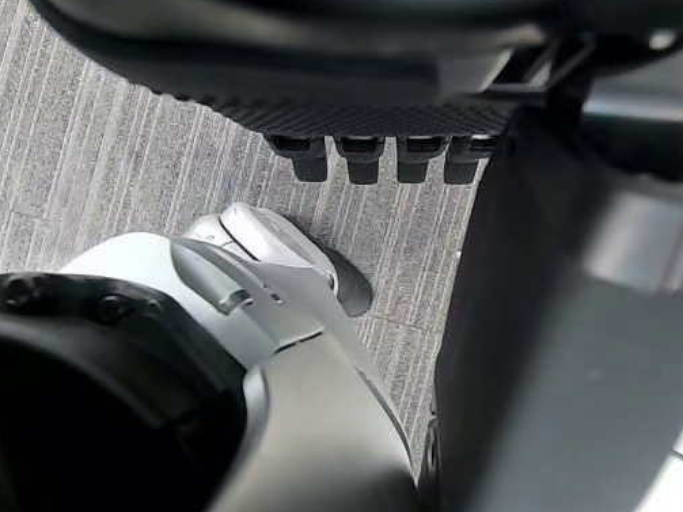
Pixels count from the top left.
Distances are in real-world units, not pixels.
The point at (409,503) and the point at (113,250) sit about 0.092 m from each other.
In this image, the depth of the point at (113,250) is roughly 0.110 m.
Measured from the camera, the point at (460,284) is 0.068 m away.
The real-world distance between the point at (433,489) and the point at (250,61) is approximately 0.074 m.
